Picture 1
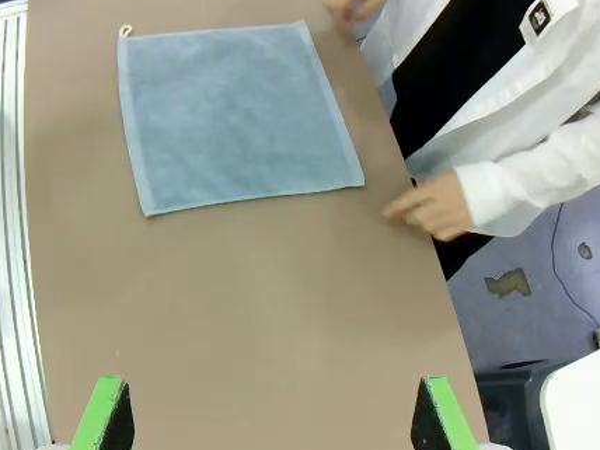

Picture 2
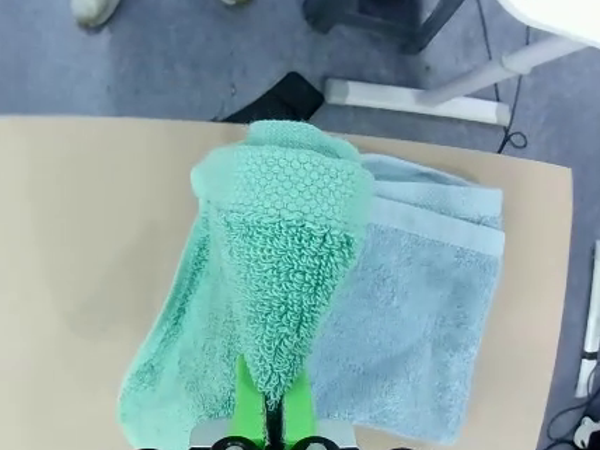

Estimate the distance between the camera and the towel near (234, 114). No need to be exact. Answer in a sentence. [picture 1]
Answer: It's 79 cm away.
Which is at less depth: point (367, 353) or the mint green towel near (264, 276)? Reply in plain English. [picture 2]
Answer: The mint green towel near (264, 276), by the look of it.
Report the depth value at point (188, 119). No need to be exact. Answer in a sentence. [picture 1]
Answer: That's 77 cm.
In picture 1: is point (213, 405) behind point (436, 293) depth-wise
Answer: No
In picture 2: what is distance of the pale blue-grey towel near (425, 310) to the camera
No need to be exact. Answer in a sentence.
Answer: That's 35 cm.
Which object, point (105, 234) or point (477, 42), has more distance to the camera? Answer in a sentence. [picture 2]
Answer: The farther one is point (477, 42).
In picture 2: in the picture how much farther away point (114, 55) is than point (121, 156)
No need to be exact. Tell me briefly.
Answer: Looks like 84 cm.
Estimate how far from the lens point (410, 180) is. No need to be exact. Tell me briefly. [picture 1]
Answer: 82 cm, roughly.
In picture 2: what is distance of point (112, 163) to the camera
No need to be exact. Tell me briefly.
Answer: Around 33 cm.
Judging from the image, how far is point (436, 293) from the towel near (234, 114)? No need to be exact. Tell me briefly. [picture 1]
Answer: About 42 cm.
